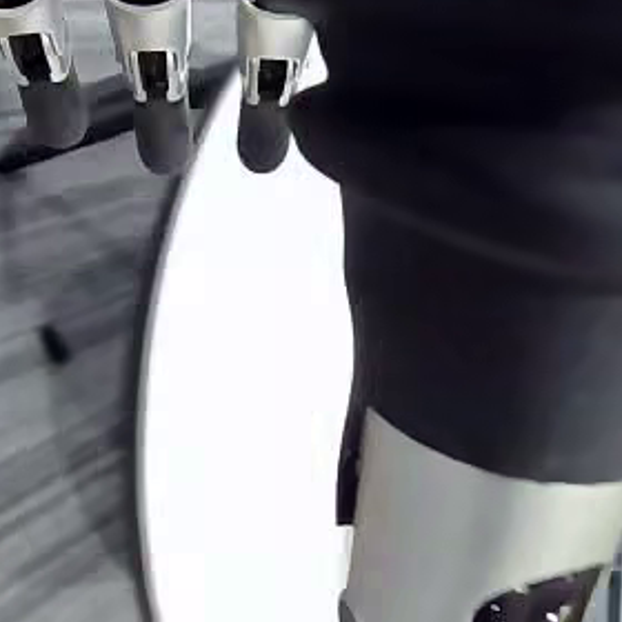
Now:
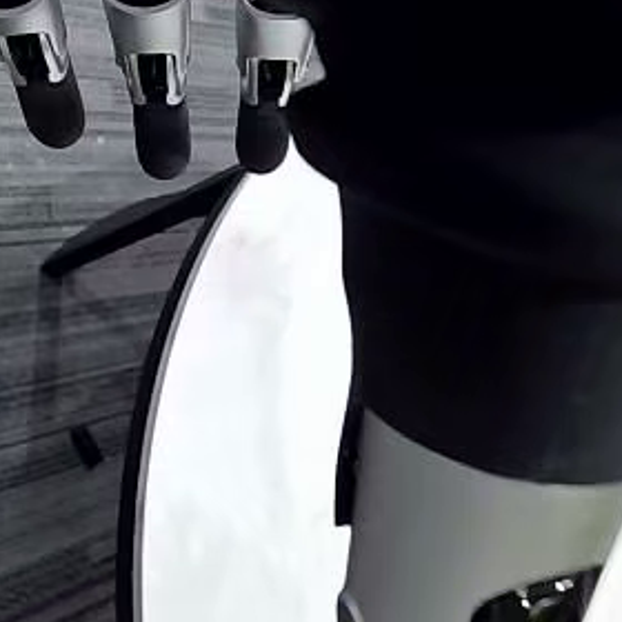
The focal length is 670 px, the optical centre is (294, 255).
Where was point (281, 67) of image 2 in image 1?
on the gripper
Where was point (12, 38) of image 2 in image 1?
on the gripper
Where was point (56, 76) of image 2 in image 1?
on the gripper
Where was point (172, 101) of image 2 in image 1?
on the gripper
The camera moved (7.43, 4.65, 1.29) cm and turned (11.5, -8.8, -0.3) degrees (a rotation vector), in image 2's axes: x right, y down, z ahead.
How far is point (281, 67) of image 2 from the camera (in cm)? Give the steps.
In image 1: it moves with the camera, so can't triangulate
Depth by eye ≈ 16.5 cm
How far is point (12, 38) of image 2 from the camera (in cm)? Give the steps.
In image 1: it moves with the camera, so can't triangulate
Depth by eye ≈ 15.1 cm
